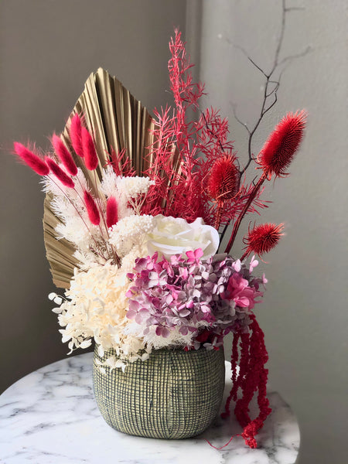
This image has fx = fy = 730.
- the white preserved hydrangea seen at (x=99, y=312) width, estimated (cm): 11
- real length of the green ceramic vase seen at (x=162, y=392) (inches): 6
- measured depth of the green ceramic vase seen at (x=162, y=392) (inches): 32
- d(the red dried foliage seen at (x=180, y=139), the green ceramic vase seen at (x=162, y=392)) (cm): 30
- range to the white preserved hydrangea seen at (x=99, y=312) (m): 0.79
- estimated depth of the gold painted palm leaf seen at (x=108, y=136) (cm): 97
